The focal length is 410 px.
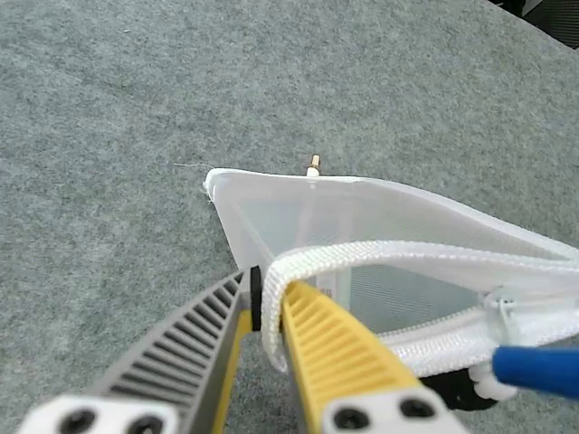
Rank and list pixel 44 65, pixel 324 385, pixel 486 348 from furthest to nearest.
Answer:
1. pixel 44 65
2. pixel 486 348
3. pixel 324 385

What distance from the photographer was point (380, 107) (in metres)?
0.349

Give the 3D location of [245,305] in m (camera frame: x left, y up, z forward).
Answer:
(0.010, -0.028, 0.123)

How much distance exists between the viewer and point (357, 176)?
0.325m

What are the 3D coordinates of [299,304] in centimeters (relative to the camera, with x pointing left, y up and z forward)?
(-0.6, -2.7, 12.1)

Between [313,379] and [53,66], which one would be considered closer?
[313,379]

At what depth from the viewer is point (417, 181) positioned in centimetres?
34.1

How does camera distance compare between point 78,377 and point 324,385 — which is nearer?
point 324,385

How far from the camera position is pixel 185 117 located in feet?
0.968

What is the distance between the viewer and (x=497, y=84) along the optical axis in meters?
0.396

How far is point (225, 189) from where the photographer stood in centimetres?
26.7

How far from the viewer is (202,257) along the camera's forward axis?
0.276 meters

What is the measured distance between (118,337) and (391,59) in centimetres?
31.1

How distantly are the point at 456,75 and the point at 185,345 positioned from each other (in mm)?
377

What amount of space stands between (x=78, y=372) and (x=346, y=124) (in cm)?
25.5

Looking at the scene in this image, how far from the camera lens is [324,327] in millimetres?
108

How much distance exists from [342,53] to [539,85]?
21.6 cm

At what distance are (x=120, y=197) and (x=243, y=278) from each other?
169 mm

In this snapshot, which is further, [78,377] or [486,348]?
[78,377]

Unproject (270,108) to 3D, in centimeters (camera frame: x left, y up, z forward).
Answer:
(0.8, 8.1, 31.8)

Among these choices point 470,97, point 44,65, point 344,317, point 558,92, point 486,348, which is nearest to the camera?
point 344,317

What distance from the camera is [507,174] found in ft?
1.215

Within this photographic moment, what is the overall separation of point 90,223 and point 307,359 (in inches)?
8.15
